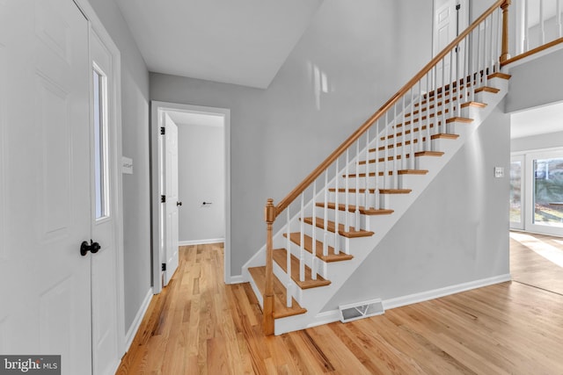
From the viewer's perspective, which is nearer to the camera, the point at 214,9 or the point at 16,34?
the point at 16,34

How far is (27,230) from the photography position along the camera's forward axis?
0.85 meters

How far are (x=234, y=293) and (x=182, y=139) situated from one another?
10.9 ft

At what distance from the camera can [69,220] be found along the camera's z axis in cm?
110

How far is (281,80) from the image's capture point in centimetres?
310

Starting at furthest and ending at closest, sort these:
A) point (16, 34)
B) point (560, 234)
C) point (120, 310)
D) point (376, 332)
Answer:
point (560, 234), point (376, 332), point (120, 310), point (16, 34)

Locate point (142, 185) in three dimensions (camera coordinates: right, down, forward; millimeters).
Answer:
(-1351, -17, 2350)

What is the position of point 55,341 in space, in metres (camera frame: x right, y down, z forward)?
(-0.93, 0.63, 0.99)

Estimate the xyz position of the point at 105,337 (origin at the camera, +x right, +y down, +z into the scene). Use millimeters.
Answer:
(-1074, 916, 1468)

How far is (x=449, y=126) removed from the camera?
8.82ft

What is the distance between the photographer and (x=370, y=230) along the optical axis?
7.39 feet

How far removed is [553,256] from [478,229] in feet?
8.21

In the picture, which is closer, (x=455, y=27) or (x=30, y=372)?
(x=30, y=372)

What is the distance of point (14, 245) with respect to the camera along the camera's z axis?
788mm

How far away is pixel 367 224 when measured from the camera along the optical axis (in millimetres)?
2240

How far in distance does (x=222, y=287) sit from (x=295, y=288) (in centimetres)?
108

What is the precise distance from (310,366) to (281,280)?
89 cm

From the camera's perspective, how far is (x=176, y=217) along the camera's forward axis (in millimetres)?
3379

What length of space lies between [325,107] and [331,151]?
61cm

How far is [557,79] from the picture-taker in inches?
96.2

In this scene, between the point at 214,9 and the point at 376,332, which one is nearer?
the point at 214,9

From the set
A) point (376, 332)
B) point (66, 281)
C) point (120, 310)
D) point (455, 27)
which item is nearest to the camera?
point (66, 281)

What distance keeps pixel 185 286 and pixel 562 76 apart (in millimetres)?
4560
